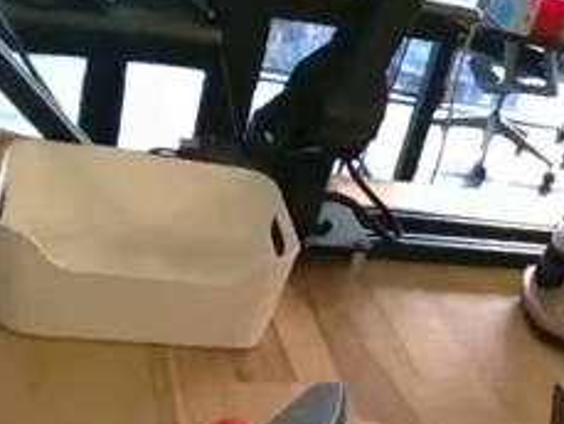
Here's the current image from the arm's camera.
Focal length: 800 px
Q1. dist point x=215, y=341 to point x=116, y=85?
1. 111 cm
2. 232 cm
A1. 1

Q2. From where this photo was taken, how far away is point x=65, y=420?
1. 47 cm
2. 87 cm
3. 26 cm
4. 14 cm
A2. 1

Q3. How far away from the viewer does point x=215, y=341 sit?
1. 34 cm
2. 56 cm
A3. 2

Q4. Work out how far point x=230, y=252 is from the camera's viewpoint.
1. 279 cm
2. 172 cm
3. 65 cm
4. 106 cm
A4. 3

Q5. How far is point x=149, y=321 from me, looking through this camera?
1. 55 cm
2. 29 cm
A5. 1

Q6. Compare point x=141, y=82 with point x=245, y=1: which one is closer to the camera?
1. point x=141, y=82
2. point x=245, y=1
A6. 2

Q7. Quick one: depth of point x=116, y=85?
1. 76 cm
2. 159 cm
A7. 2

